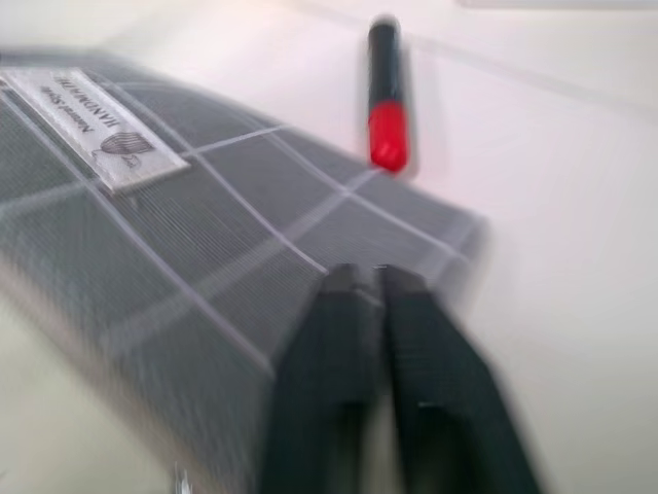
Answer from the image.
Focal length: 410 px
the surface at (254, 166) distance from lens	5in
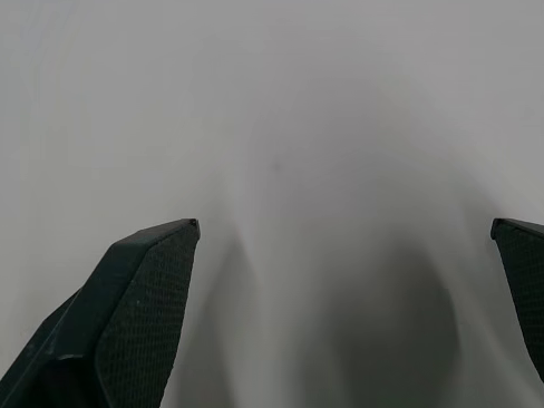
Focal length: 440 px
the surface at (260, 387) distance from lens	4in
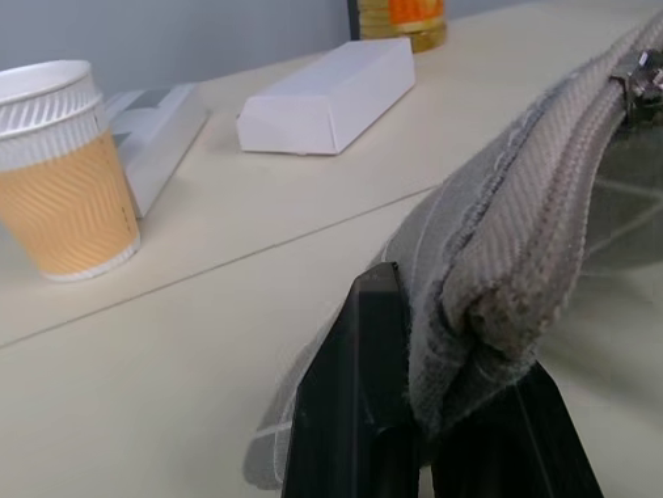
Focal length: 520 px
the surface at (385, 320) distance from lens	3in
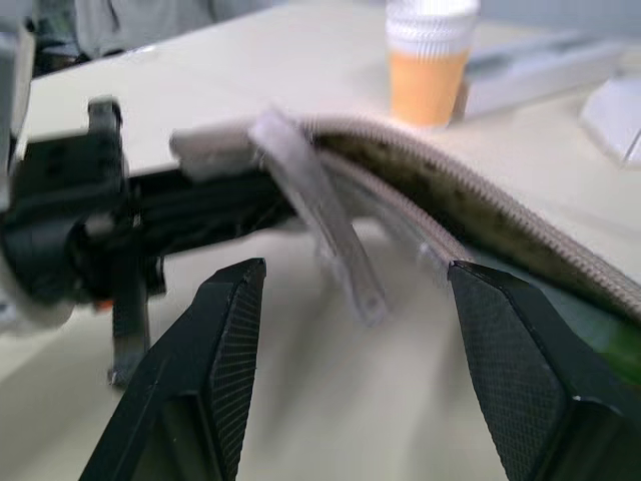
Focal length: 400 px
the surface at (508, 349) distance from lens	3in
